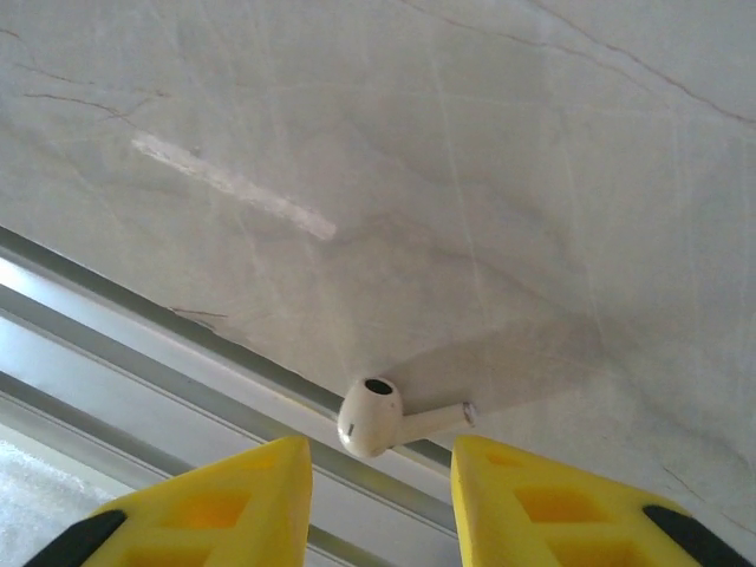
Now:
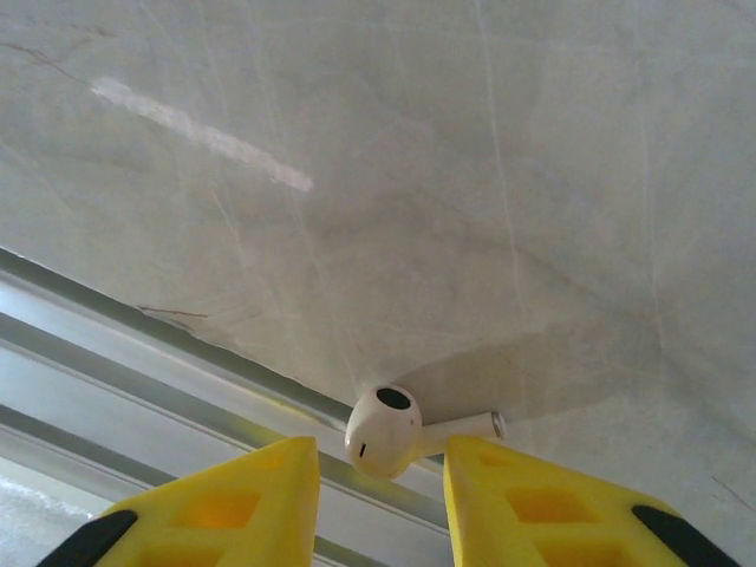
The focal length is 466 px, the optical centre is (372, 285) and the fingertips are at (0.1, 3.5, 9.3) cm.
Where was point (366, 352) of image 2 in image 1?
[356, 347]
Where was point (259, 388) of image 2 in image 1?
[266, 381]
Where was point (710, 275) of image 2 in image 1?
[636, 281]
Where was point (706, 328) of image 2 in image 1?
[640, 327]
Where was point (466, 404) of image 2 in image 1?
[441, 394]
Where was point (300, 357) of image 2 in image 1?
[302, 352]
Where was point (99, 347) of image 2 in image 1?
[135, 343]
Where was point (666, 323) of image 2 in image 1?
[605, 322]
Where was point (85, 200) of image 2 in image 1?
[136, 219]
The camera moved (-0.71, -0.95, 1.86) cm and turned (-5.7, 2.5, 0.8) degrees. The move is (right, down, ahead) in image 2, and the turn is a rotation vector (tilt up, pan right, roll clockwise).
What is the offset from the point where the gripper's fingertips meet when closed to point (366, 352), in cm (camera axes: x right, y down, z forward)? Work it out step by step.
Same point in image 1: (356, 347)
Lens distortion: small
Without the rotation = (356, 347) rotated by (5.7, -2.5, -0.8) degrees = (336, 301)
Disparity in y = 301 - 352 = -51 px
Pixels from centre = 301 - 285 = 16 px
Depth = (focal length * move down - pixels from centre * move ahead) / disparity = (466 * (-0.95) - 16 * 1.86) / (-51) = (-442.7 - 29.76) / (-51) = -472.46 / (-51) = 9.3 cm
Right of the camera = (x - centre x) * depth / focal length = (366 - 372) * 9.3 / 466 = -0.1 cm
Down from the camera = (y - centre y) * depth / focal length = (352 - 285) * 9.3 / 466 = 1.3 cm
From the fingertips = (right, down, depth) - fingertips = (-0.1, 1.3, 9.3) - (0.1, 3.5, 9.3) = (-0.2, -2.2, 0.0) cm
Between the fingers? no
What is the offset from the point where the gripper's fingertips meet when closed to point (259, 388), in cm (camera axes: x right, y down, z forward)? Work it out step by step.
Same point in image 1: (266, 381)
Lens distortion: small
Without the rotation = (266, 381) rotated by (5.7, -2.5, -0.8) degrees = (247, 336)
Disparity in y = 336 - 388 = -52 px
Pixels from centre = 336 - 285 = 51 px
Depth = (focal length * move down - pixels from centre * move ahead) / disparity = (466 * (-0.95) - 51 * 1.86) / (-52) = (-442.7 - 94.86) / (-52) = -537.56 / (-52) = 10.3 cm
Right of the camera = (x - centre x) * depth / focal length = (259 - 372) * 10.3 / 466 = -2.5 cm
Down from the camera = (y - centre y) * depth / focal length = (388 - 285) * 10.3 / 466 = 2.3 cm
From the fingertips = (right, down, depth) - fingertips = (-2.5, 2.3, 10.3) - (0.1, 3.5, 9.3) = (-2.6, -1.2, 1.0) cm
Between the fingers? maybe
